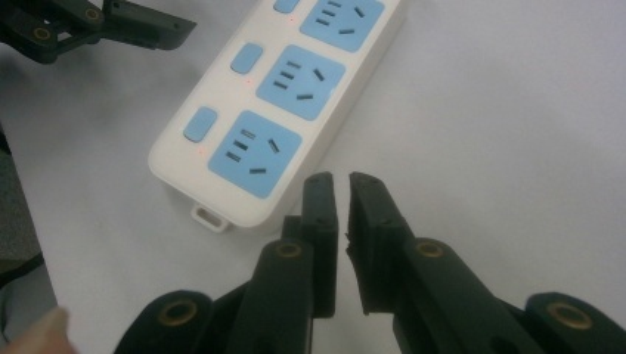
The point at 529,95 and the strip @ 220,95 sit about 0.163 meters from each other.
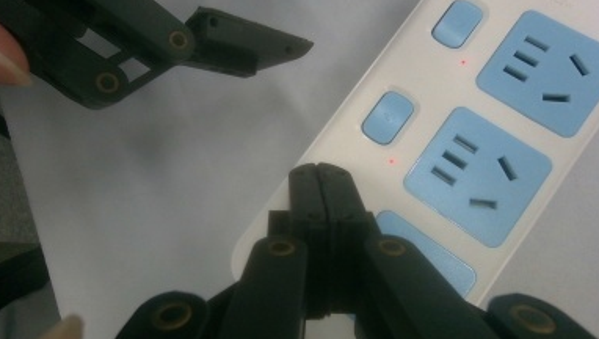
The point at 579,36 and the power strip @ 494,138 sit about 0.045 meters from each other.
